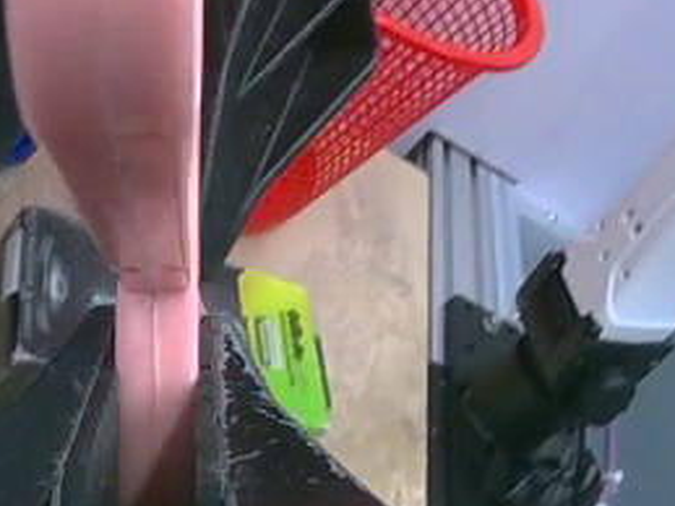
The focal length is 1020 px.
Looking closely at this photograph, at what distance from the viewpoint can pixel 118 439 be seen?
0.12 meters

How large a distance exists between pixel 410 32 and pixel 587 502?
0.37 metres

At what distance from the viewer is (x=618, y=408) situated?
0.65m

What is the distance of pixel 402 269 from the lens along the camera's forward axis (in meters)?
0.79

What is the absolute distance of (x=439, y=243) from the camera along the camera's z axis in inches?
32.85

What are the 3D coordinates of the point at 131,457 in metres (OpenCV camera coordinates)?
(-0.024, 0.024, 0.120)

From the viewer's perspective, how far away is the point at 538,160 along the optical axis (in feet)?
3.08

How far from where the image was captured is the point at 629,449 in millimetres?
804

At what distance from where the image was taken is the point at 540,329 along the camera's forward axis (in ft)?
2.13

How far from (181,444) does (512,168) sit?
2.793ft

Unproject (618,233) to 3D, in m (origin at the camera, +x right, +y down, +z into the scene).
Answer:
(0.155, -0.012, 0.588)

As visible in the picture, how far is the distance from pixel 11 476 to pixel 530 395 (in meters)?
0.61

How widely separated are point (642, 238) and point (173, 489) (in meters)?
0.49

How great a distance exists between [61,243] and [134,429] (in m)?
0.42

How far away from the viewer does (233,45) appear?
0.20 m

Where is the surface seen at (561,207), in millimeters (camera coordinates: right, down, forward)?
(205, -44, 971)

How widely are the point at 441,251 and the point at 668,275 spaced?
0.881 ft

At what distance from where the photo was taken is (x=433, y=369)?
73.6cm

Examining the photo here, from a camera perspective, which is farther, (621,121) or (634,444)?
(621,121)
